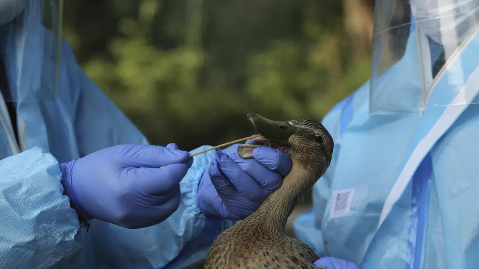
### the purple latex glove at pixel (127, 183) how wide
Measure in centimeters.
10.4 cm

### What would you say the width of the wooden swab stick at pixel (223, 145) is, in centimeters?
0.3 cm

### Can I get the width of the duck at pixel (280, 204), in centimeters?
16.6 cm

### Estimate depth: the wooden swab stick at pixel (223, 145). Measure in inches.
35.5 in

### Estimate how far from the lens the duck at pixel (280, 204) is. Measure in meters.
0.909 m

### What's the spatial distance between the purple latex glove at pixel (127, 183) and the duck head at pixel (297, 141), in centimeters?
21.8 cm

